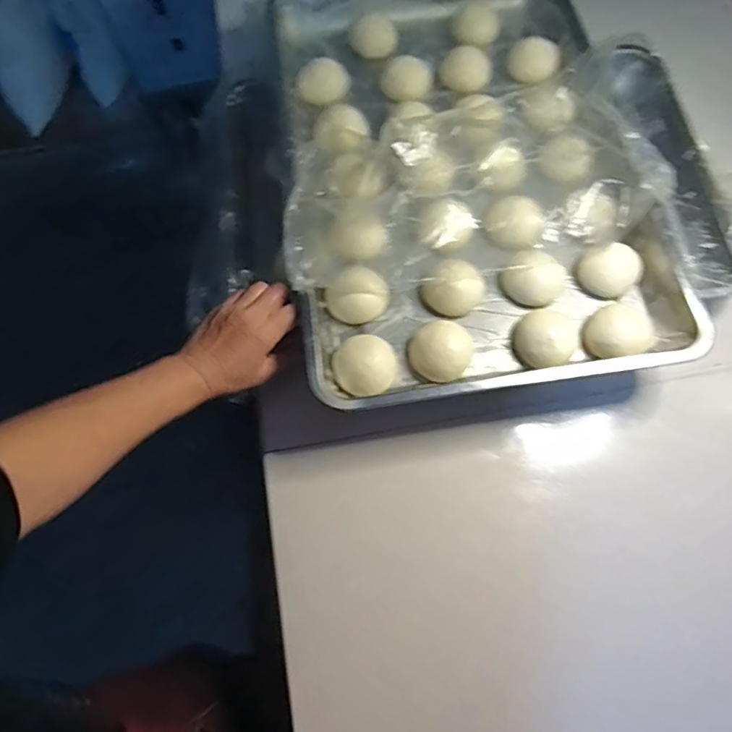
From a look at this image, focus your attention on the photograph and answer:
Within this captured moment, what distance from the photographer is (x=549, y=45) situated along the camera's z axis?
0.666 metres

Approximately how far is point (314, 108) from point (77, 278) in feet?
5.065

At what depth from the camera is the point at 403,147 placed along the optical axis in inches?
20.34

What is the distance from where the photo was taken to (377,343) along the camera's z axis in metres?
0.525

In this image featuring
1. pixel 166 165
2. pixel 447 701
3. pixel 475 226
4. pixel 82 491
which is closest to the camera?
pixel 82 491

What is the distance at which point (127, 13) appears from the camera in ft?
4.803

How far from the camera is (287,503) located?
537 mm

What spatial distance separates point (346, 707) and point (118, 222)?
6.030 ft

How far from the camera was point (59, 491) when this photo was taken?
14.51 inches

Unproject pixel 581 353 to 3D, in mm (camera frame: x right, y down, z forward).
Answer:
(222, -13, 534)

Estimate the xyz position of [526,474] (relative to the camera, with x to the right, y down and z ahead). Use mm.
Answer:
(168, 113, 543)

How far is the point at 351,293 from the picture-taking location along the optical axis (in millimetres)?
545

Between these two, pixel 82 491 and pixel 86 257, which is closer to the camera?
pixel 82 491

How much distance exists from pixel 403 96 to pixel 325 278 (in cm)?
30.2

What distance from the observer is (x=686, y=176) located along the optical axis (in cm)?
65.3

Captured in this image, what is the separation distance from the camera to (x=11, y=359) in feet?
5.790

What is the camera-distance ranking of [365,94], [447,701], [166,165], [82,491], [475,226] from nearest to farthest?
[82,491] → [447,701] → [475,226] → [365,94] → [166,165]

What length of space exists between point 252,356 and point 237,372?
0.84 inches

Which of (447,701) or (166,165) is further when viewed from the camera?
(166,165)

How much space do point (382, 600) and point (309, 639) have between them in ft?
0.257

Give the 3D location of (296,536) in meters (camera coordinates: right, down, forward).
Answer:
(-0.070, 0.173, 0.528)

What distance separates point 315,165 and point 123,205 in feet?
5.088
